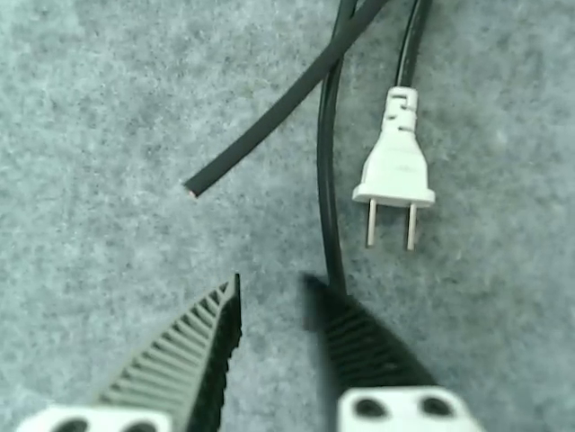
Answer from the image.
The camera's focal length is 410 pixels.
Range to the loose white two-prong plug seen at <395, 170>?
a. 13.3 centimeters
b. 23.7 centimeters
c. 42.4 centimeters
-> a
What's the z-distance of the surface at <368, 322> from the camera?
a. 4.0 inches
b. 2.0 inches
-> a
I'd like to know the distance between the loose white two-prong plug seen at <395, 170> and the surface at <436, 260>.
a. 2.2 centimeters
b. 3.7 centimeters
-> b
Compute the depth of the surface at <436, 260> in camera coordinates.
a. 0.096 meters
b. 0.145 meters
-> b
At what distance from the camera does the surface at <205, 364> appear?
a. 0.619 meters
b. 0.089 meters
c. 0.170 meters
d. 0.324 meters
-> b
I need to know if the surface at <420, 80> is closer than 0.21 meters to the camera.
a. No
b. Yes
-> b
